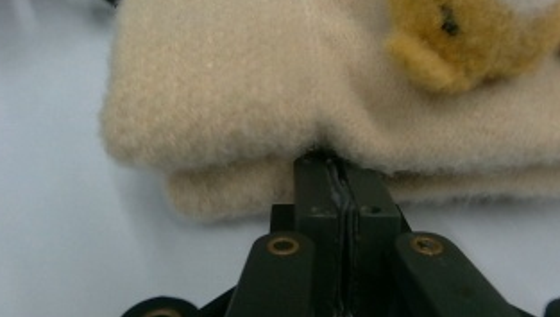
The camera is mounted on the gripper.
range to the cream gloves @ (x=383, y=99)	88 mm
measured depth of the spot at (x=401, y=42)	82 mm
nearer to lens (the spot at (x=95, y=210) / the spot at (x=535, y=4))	the spot at (x=535, y=4)
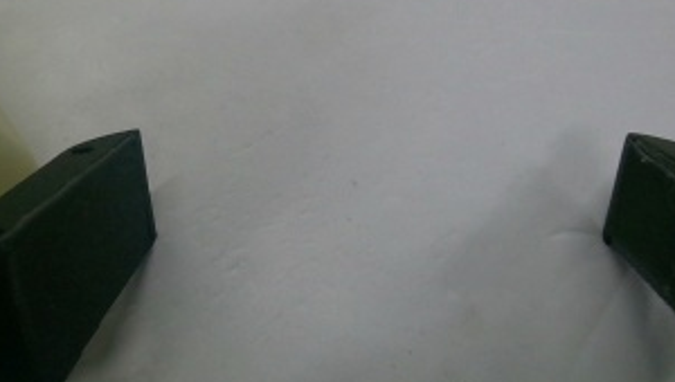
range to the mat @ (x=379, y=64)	113 mm
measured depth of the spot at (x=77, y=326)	71 mm
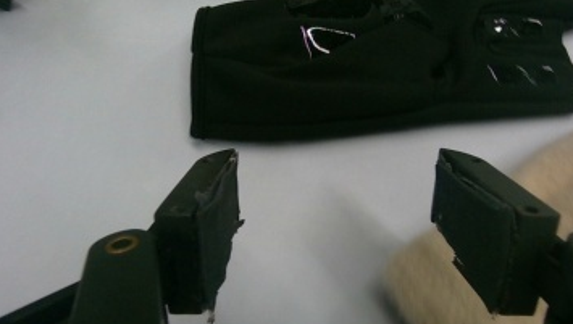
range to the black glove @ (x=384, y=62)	169 mm
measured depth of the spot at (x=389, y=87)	161 mm
